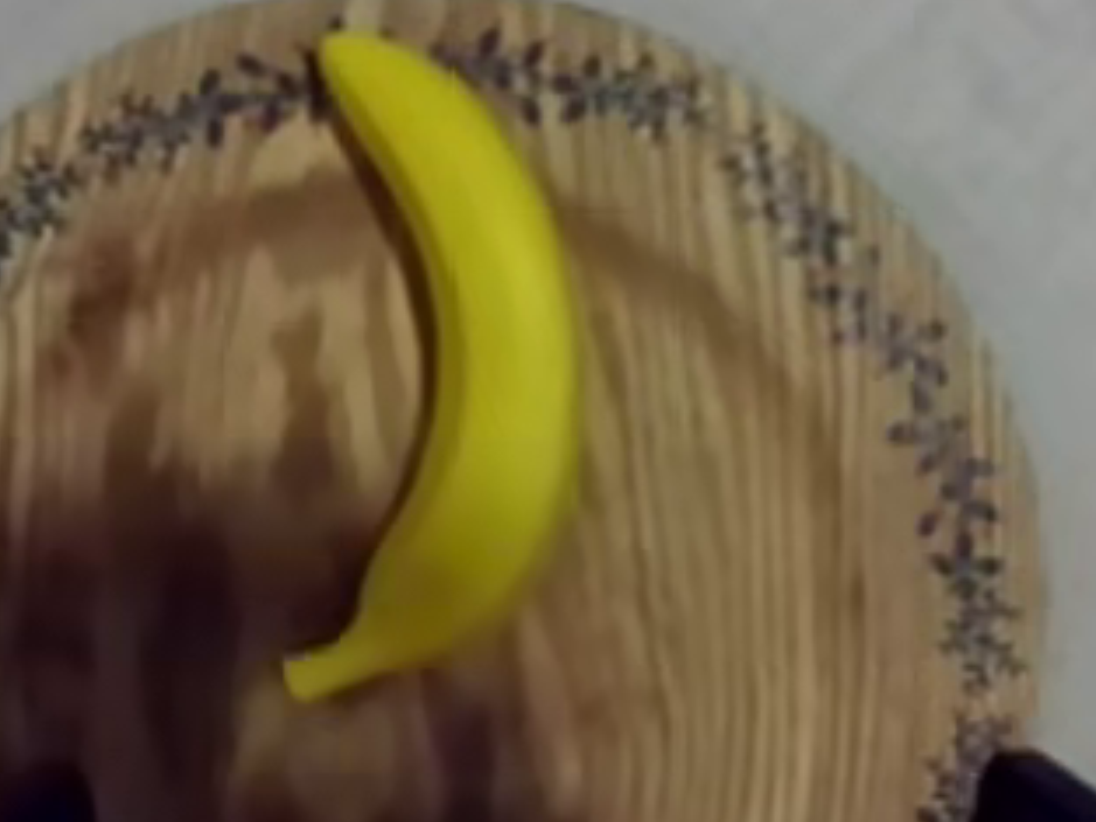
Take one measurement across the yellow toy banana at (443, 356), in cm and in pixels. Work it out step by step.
Actual span ≈ 13.9 cm
Opposite edges: (426, 662), (459, 83)
Span in pixels = sqrt((459 - 426)^2 + (662 - 83)^2) = 580 px
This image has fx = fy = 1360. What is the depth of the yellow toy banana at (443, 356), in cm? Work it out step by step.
Depth = focal length * actual span / span in pixels = 1360 * 13.9 / 580 = 32.6 cm
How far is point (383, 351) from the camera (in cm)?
32.8
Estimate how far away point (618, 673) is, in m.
0.323
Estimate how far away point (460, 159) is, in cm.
31.7
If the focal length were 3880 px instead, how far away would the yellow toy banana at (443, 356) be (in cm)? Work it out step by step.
Depth = focal length * actual span / span in pixels = 3880 * 13.9 / 580 = 93.0 cm
